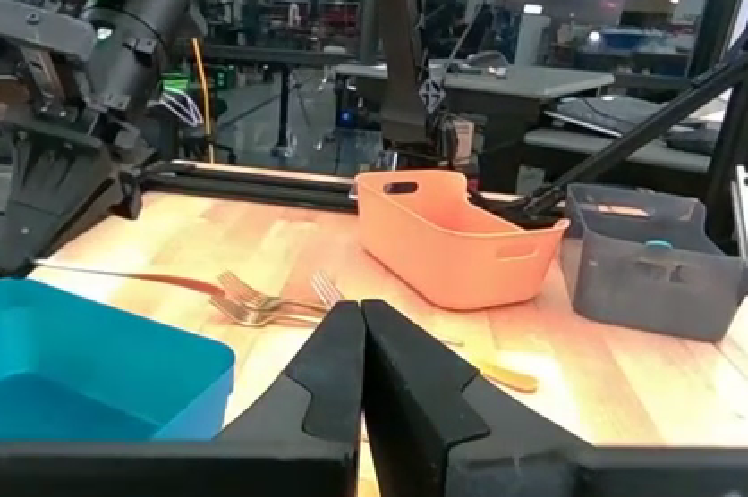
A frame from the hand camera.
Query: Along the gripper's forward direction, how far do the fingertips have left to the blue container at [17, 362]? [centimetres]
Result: About 24 centimetres, forward only.
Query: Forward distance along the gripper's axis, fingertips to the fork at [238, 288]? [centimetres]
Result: I'd say 38 centimetres.
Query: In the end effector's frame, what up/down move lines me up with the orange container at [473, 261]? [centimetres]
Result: Go 15 centimetres down.
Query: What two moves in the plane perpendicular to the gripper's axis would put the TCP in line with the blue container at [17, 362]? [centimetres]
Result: Go 21 centimetres left and 17 centimetres down.
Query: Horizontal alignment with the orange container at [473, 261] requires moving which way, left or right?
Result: Looks like right.
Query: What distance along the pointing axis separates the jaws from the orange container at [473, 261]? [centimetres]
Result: Estimated 36 centimetres.
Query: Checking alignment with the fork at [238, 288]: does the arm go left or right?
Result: Left, as far as I can tell.
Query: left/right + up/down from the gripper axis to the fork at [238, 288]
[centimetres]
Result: The gripper should go 7 centimetres left and 18 centimetres down.
